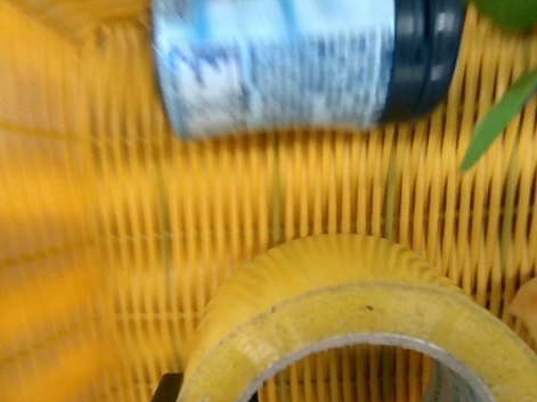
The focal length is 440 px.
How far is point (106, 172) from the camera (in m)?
0.172
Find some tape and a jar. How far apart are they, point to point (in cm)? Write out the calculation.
Tape: pixel (356, 298), depth ~ 10.9 cm
Jar: pixel (294, 41), depth ~ 11.1 cm
Offset across the image ~ 6.6 cm
Depth offset = 11.1 - 10.9 = 0.2 cm
Total distance = sqrt(offset across the image**2 + depth offset**2) = sqrt(6.6**2 + 0.2**2) = 6.6 cm
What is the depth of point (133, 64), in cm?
16.0
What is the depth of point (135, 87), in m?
0.162
